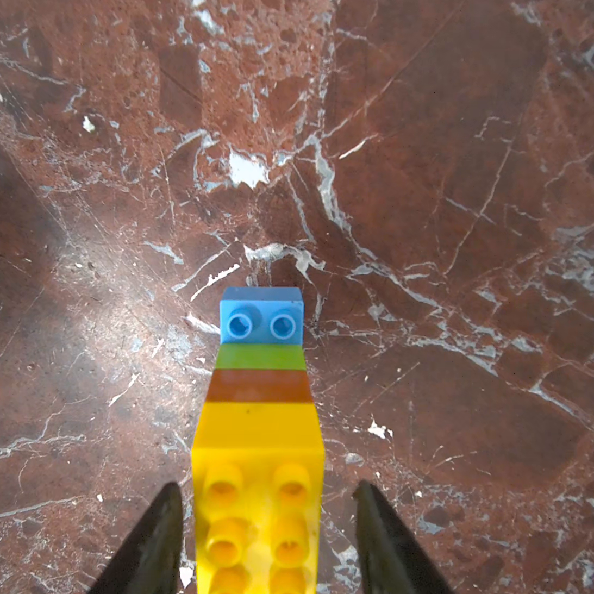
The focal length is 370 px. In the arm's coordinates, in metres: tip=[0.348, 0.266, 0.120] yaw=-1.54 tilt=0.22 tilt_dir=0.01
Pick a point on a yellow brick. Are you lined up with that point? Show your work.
Yellow brick: pixel (258, 453)
Where the gripper would land: (269, 499)
Gap right in the picture: about -0.003 m
Gap up in the picture: about 0.015 m
Picture right, in the arm's axes = (cos(yaw), sin(yaw)) = (cos(-1.54), sin(-1.54)) = (0.031, -1.000)
Picture up, in the arm's axes = (-sin(yaw), cos(yaw)) = (1.000, 0.031)
Move = gap right * picture right + gap up * picture up = -0.003 * (0.031, -1.000) + 0.015 * (1.000, 0.031) = (0.015, 0.003) m
Target = tip + move = (0.348, 0.266) + (0.015, 0.003) = (0.363, 0.269) m
Distance to move = sqrt(0.015^2 + 0.003^2) = 0.015 m
Lined up (within 0.02 m)? 0.015 < 0.02, so yes
